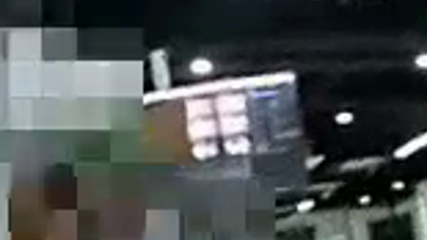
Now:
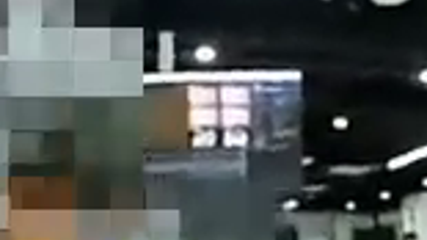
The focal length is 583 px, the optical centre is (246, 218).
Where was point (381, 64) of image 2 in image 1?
[377, 54]
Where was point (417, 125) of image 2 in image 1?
[420, 111]
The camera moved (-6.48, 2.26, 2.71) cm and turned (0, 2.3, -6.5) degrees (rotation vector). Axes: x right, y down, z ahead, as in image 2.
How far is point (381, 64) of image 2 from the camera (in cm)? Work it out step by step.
In image 1: (377, 54)
Lens distortion: too large to triangulate
Estimated depth ≈ 428.7 cm
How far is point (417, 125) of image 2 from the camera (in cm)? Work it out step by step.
In image 1: (420, 111)
Lens distortion: too large to triangulate
Estimated depth ≈ 527.3 cm
